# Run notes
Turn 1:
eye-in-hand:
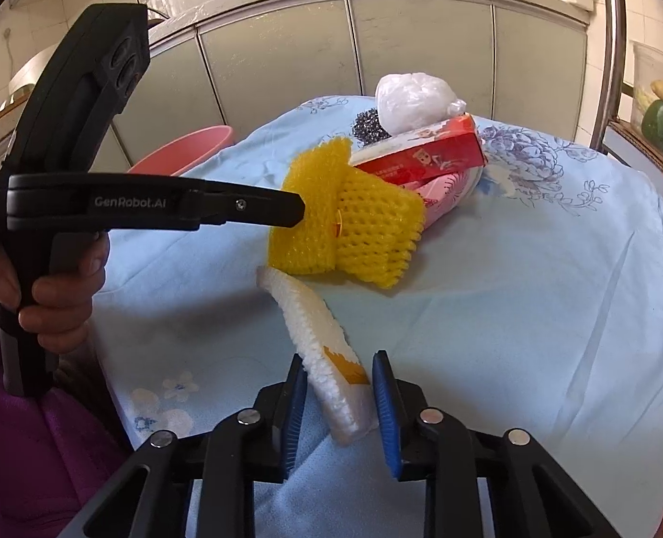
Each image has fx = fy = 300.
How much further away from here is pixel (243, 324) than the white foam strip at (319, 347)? 1.9 inches
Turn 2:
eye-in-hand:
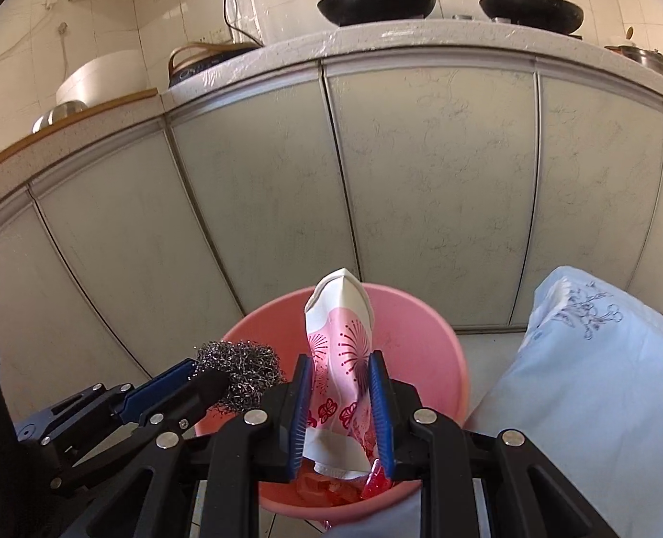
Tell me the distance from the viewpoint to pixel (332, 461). 3.8 inches
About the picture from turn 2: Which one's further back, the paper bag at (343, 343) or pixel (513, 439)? The paper bag at (343, 343)
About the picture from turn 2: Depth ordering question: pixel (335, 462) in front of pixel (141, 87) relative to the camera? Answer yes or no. Yes
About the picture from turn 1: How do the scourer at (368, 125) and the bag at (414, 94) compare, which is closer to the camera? The bag
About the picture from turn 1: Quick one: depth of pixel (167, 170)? 18.5 inches
